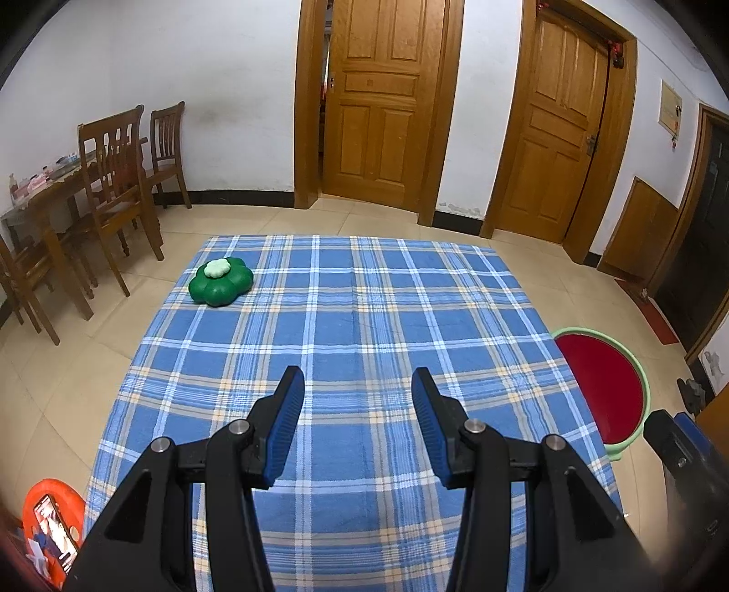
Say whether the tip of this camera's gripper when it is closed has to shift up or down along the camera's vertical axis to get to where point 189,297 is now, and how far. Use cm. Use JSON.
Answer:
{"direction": "up", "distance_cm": 4.1}

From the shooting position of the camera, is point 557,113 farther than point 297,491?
Yes

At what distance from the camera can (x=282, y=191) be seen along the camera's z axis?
1.876 m

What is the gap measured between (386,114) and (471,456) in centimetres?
206.5

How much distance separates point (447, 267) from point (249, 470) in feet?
1.446

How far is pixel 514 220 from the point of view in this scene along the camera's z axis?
1909mm

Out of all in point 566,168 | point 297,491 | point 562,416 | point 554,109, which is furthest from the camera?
point 566,168

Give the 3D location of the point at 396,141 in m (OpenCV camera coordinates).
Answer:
(0.251, -1.122, 1.734)

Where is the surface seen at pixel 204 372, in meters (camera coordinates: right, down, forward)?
(-0.171, 0.078, 0.266)

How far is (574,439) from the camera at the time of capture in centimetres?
21.5

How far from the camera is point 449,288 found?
1.329 ft

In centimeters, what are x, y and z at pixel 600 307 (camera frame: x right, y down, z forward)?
(157.8, 4.2, 134.0)

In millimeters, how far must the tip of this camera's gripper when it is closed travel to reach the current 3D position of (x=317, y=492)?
139

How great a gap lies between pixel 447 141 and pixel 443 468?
1810 mm

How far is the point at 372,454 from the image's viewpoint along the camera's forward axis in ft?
0.719

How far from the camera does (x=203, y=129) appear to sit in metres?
1.568

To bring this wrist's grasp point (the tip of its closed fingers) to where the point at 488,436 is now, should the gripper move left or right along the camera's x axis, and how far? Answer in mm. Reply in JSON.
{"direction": "right", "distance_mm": 38}

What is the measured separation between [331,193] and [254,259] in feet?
6.186

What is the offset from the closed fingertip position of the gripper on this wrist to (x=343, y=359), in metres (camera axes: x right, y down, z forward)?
(-0.019, 0.028, 0.168)

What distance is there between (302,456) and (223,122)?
216.6cm

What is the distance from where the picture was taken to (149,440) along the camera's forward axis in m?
0.193

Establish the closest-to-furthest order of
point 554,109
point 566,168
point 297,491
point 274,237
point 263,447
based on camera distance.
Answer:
point 263,447 → point 297,491 → point 274,237 → point 554,109 → point 566,168

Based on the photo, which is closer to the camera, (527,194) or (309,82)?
(309,82)

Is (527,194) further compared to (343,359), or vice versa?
(527,194)

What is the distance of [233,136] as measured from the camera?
5.301 ft

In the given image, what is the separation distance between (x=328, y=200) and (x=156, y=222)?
4.233ft

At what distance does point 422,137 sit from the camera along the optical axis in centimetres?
163.4
